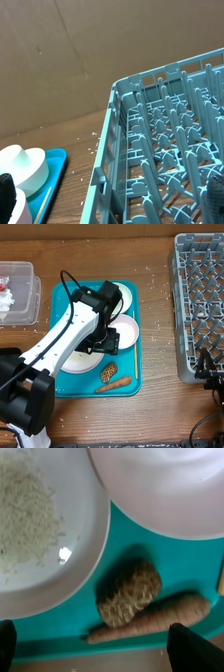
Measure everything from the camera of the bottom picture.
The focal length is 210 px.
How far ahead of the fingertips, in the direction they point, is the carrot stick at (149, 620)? 7.5 centimeters
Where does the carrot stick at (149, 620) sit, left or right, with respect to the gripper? right
